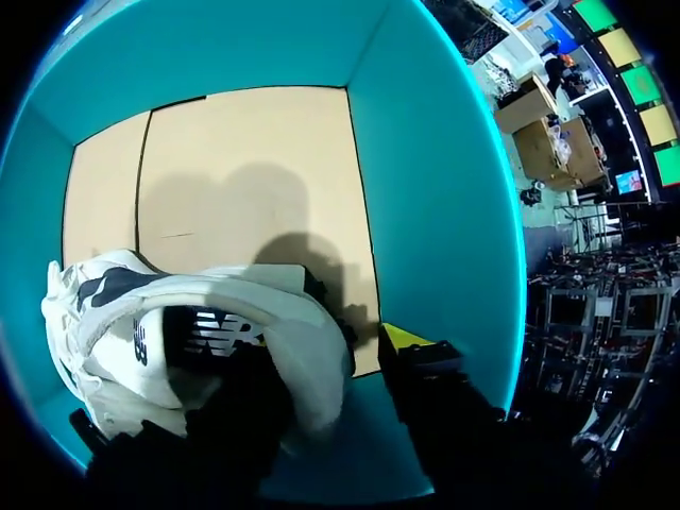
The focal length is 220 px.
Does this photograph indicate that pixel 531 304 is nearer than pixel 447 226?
No

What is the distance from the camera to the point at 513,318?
0.218ft

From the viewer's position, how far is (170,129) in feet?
0.473

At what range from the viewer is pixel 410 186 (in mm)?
128

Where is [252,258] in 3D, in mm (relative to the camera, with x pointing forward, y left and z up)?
(165, 72, -11)

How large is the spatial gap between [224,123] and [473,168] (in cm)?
19.7

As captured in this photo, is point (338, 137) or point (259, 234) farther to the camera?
point (338, 137)

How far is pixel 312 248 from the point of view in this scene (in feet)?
0.588

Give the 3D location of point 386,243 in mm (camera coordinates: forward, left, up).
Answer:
(168, -31, 1)

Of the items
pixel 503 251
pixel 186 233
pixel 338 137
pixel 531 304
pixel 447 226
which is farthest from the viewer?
pixel 531 304

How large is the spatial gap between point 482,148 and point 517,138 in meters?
2.335

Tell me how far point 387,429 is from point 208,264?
0.177 meters

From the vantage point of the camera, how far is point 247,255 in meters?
0.164

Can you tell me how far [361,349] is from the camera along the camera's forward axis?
0.607ft

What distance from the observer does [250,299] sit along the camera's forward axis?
0.074 m

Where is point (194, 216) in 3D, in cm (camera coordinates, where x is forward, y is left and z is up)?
(15.2, 12.1, 2.3)

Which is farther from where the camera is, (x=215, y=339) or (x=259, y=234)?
(x=259, y=234)

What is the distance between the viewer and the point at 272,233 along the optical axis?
0.560 feet

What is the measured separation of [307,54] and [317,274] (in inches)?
7.56

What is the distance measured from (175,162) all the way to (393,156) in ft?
0.594

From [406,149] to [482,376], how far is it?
13.3 cm

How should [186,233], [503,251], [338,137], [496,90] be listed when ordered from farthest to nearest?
[496,90] > [338,137] > [186,233] > [503,251]

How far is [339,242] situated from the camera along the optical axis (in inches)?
7.30
